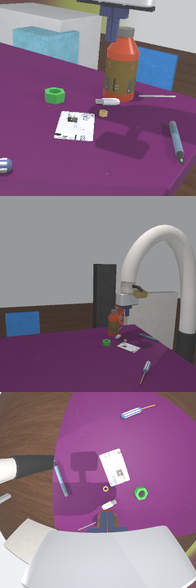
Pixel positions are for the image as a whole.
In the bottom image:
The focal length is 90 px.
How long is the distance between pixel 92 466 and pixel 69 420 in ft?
0.483

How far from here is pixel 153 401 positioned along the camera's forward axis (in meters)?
0.135

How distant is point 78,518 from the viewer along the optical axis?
0.272 metres

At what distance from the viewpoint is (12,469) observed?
0.191m

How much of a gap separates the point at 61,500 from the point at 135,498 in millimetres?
219

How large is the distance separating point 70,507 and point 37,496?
4.607 ft

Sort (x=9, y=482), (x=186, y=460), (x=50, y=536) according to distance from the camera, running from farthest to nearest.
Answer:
(x=9, y=482) → (x=186, y=460) → (x=50, y=536)

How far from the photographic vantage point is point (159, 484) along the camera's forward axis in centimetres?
22.0

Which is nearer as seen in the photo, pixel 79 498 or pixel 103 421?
pixel 103 421

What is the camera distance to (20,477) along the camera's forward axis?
9.57 inches

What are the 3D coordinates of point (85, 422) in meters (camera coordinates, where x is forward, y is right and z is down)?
(0.182, -0.036, -0.170)

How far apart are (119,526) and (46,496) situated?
1346 mm

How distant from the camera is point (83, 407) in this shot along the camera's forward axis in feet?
0.542

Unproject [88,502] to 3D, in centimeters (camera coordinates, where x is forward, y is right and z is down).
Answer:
(25.1, -2.6, 3.6)

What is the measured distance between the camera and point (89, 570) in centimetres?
3.0

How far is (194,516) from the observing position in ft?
0.828

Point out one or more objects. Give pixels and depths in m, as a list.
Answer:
- pen (60, 479): 0.224 m
- card (114, 467): 0.214 m
- plug (109, 504): 0.238 m
- screwdriver (133, 412): 0.150 m
- nut (104, 490): 0.230 m

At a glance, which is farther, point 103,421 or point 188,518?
point 188,518
